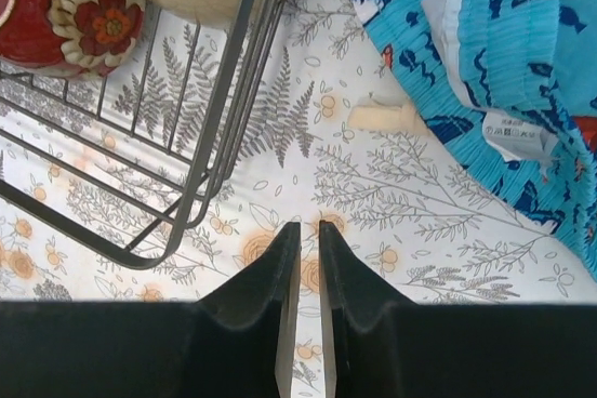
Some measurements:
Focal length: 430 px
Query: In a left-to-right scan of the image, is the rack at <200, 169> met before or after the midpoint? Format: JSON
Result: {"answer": "before"}
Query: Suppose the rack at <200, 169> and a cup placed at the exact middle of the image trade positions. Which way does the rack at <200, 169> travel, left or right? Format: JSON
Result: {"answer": "right"}
